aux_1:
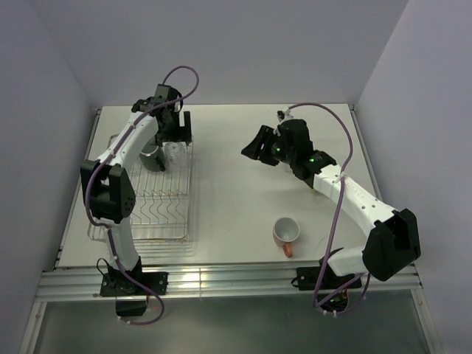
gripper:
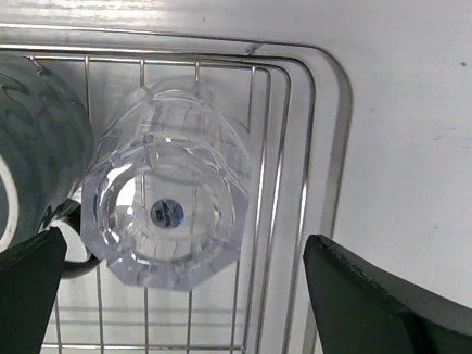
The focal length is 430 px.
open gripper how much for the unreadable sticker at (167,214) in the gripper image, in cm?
1.3
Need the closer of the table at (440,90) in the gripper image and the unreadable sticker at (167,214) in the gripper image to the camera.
unreadable sticker
